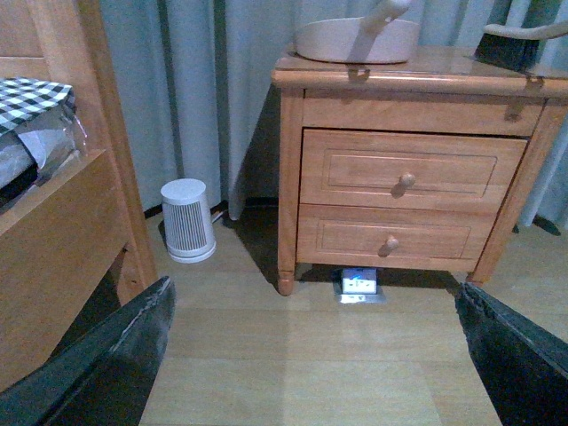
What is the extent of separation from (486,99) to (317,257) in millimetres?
426

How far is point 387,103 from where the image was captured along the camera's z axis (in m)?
0.57

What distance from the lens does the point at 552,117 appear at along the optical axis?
0.57 metres

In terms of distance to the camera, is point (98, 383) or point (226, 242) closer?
point (98, 383)

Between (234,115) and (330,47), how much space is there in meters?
0.35

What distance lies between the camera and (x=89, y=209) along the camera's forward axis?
0.47 m

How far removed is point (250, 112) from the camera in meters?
0.89

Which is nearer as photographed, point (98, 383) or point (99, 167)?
point (98, 383)

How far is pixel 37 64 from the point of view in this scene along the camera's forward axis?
1.554 feet

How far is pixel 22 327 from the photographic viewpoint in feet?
1.15

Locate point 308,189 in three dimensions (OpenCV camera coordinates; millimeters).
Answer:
(47, -54, 671)

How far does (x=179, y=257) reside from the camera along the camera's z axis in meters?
0.91

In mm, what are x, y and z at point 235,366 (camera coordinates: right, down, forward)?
(-90, 279, 661)

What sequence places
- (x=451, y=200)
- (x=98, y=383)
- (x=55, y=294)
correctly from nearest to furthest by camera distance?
(x=98, y=383)
(x=55, y=294)
(x=451, y=200)

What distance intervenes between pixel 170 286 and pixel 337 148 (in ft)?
1.83

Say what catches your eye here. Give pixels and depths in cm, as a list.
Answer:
- checked pillow (30, 92): 42.8 cm

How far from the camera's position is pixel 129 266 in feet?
2.01

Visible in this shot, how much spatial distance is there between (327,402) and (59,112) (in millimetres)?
600
